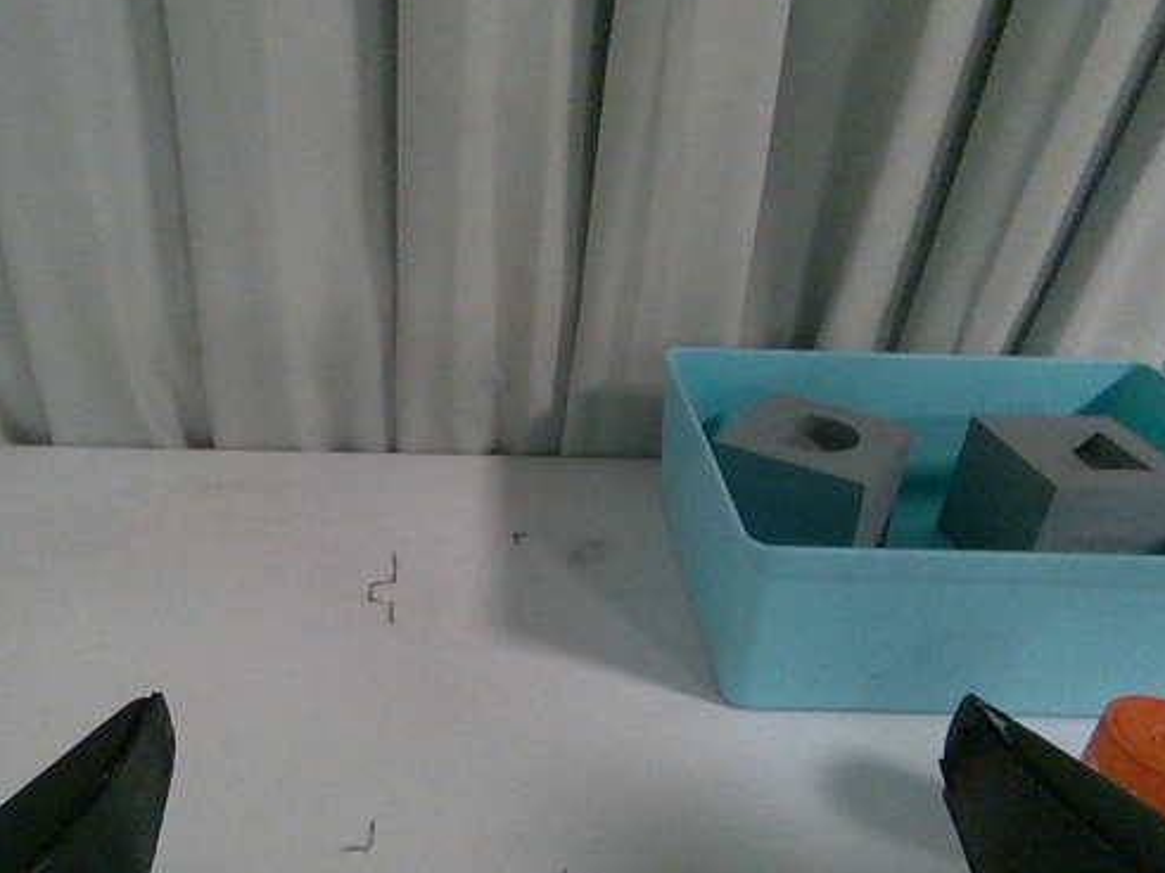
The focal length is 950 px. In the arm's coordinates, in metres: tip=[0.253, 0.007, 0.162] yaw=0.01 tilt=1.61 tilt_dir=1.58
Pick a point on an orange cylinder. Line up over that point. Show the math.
Orange cylinder: pixel (1151, 743)
Going straight down, the gripper lands: below the picture
Gap right in the picture ≈ 0.260 m
Gap up in the picture ≈ 0.190 m
Picture right, in the arm's axes = (cos(yaw), sin(yaw)) = (cos(0.01), sin(0.01)) = (1.000, 0.010)
Picture up, in the arm's axes = (-sin(yaw), cos(yaw)) = (-0.010, 1.000)
Move = gap right × picture right + gap up × picture up = 0.260 × (1.000, 0.010) + 0.190 × (-0.010, 1.000) = (0.258, 0.193) m
Goal = tip + move = (0.253, 0.007) + (0.258, 0.193) = (0.511, 0.200) m
Length of the move = √(0.258² + 0.193²) = 0.322 m
Lined up already (within 0.02 m)? 0.322 ≥ 0.02, so no
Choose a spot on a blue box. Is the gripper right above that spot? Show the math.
Blue box: pixel (1004, 648)
Going straight down, the gripper lands: below the picture
Gap right in the picture ≈ 0.259 m
Gap up in the picture ≈ 0.283 m
Picture right, in the arm's axes = (cos(yaw), sin(yaw)) = (cos(0.01), sin(0.01)) = (1.000, 0.010)
Picture up, in the arm's axes = (-sin(yaw), cos(yaw)) = (-0.010, 1.000)
Move = gap right × picture right + gap up × picture up = 0.259 × (1.000, 0.010) + 0.283 × (-0.010, 1.000) = (0.256, 0.286) m
Goal = tip + move = (0.253, 0.007) + (0.256, 0.286) = (0.509, 0.293) m
Length of the move = √(0.256² + 0.286²) = 0.384 m
Lined up (within 0.02 m)? 0.384 ≥ 0.02, so no
